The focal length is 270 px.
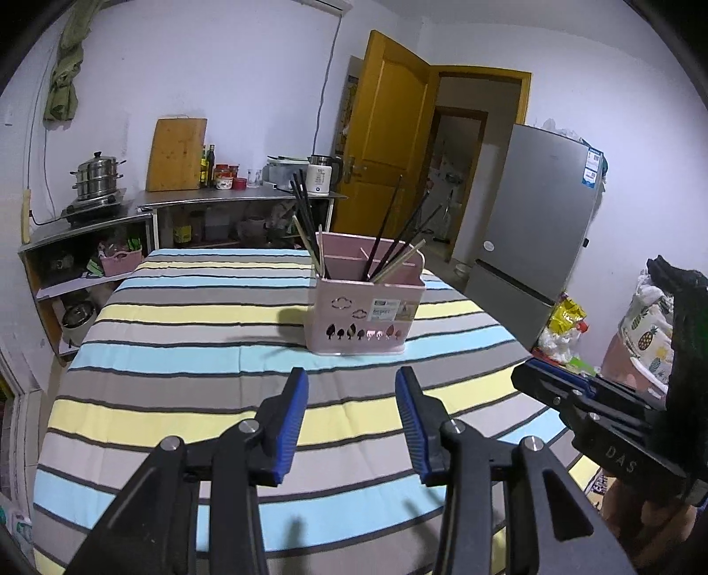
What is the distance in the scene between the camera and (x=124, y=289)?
0.374m

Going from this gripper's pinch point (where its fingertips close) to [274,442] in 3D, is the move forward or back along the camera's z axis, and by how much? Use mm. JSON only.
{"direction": "back", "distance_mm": 57}

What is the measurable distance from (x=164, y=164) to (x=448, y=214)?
149.02 inches

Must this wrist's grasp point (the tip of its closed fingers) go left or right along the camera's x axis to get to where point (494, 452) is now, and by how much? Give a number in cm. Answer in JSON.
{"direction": "right", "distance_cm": 4.4}

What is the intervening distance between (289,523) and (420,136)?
233.8 cm

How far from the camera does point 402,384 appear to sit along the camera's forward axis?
4.19 inches

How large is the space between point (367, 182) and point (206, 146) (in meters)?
1.102

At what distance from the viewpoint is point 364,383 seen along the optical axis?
0.328 m

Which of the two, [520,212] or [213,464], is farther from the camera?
[520,212]

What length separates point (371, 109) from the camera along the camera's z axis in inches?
56.92

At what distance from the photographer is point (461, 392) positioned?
337 mm

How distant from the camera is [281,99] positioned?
136.6 cm

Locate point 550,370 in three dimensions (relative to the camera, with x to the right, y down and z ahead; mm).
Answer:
(131, 44, 139)

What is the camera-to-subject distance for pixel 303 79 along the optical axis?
1358mm

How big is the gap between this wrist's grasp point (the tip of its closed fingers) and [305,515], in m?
0.154

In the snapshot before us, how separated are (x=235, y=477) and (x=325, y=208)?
1.700 meters

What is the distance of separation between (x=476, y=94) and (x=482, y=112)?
28.7 centimetres

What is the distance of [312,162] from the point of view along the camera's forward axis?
1.382 m

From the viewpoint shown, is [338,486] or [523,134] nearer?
[338,486]

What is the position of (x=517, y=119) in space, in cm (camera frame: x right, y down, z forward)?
(112.5, -124.5, 125.8)

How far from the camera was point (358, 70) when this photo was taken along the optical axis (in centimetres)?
152.2

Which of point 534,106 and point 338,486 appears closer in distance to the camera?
point 338,486

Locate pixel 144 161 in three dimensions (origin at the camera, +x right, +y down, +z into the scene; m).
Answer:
(-1.154, -0.799, 1.045)

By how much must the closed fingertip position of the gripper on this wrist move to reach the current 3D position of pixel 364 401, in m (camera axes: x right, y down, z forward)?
(0.017, 0.079, 0.173)

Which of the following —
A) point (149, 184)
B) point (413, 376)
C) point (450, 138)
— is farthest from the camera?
point (450, 138)

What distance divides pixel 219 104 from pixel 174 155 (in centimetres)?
41.4

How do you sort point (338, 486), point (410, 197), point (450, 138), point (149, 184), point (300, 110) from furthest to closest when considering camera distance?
point (450, 138) → point (410, 197) → point (300, 110) → point (149, 184) → point (338, 486)
